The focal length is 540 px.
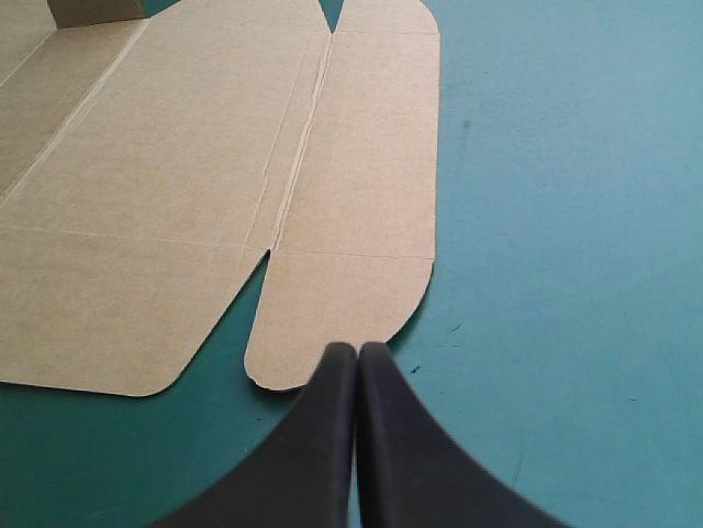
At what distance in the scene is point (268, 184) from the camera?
1.230ft

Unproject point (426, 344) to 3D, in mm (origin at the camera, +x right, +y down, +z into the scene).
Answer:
(40, 56, 284)

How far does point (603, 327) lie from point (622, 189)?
0.373 ft

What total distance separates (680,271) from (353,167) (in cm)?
21.0

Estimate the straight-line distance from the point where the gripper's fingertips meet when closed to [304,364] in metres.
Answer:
0.16

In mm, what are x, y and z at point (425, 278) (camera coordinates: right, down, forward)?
(44, 24, 313)

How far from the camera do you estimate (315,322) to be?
295 mm

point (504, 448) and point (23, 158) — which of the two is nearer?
point (504, 448)

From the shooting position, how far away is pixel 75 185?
0.38m

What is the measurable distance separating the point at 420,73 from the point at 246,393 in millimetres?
311

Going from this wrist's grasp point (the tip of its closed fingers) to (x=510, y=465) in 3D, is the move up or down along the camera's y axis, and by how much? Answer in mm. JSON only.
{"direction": "down", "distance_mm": 68}

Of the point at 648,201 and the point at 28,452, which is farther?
the point at 648,201

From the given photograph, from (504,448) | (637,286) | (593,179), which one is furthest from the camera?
(593,179)

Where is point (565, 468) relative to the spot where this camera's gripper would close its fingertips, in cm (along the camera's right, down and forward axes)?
(9.3, 6.9, 11.8)

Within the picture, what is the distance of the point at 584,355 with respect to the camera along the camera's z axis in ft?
0.91

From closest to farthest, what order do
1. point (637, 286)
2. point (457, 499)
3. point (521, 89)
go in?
point (457, 499) < point (637, 286) < point (521, 89)

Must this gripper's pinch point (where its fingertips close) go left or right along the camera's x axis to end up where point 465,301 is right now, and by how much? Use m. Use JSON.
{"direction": "right", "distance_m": 0.062}

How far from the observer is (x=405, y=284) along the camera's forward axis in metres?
0.31

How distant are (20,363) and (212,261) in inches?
4.37

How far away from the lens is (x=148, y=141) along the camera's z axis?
1.351 feet

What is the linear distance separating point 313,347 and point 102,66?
1.163ft

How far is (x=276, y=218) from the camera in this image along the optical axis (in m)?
0.35

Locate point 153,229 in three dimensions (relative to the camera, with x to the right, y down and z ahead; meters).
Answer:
(-0.126, -0.006, 0.348)

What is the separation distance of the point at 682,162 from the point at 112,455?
38.7cm

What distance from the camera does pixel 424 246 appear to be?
330mm

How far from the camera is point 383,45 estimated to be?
497 mm

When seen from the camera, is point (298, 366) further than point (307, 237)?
No
